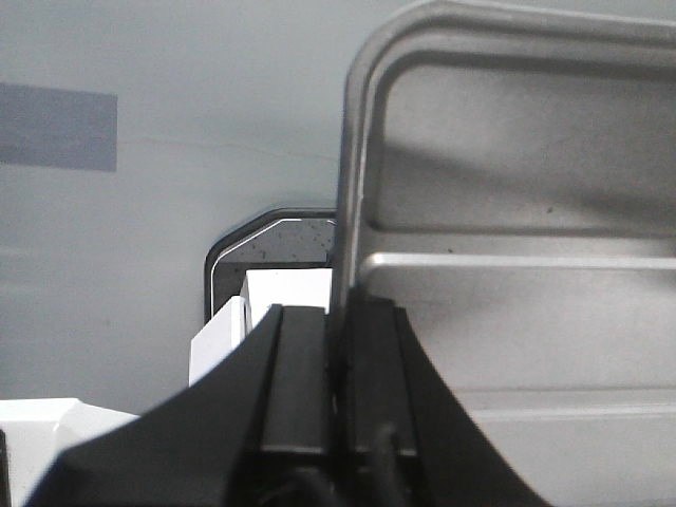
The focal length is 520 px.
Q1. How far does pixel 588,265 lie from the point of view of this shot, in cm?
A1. approx. 15.6 centimeters

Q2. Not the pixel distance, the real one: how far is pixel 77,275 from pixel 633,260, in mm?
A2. approx. 972 millimeters

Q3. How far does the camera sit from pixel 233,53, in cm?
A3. approx. 101.7 centimeters

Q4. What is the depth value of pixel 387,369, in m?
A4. approx. 0.094 meters

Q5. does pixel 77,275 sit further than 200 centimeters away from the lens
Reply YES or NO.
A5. NO

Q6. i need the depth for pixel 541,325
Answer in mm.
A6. approx. 151 millimeters

